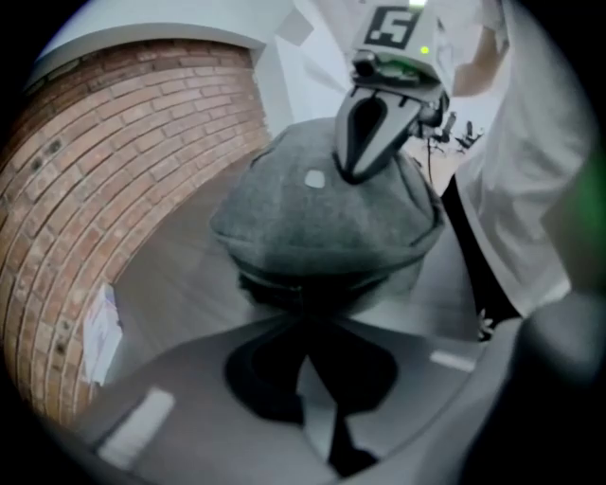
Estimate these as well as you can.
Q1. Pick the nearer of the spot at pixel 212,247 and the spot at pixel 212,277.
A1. The spot at pixel 212,277.

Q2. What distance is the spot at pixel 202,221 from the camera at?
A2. 12.5 inches.

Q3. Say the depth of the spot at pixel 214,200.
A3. 15.1 inches.

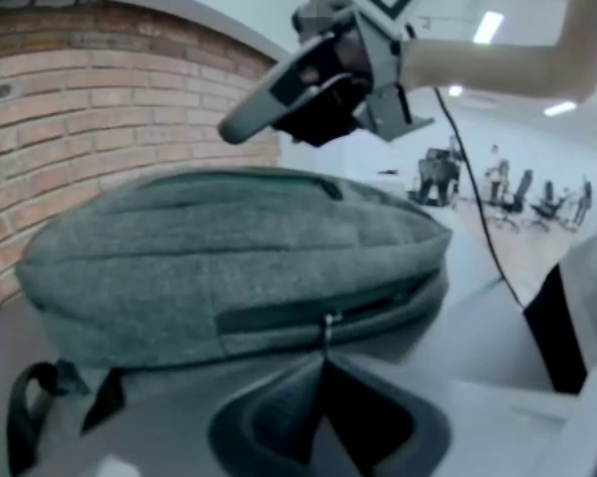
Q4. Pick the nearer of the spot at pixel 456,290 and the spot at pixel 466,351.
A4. The spot at pixel 466,351.

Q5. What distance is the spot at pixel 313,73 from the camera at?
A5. 4.6 inches.

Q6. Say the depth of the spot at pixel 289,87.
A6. 4.7 inches.

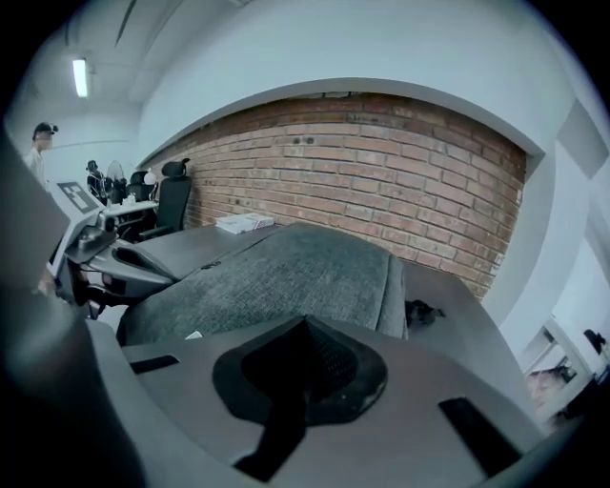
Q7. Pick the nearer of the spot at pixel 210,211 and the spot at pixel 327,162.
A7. The spot at pixel 327,162.

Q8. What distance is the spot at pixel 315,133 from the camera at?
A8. 22.3 inches.

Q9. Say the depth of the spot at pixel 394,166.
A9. 19.0 inches.

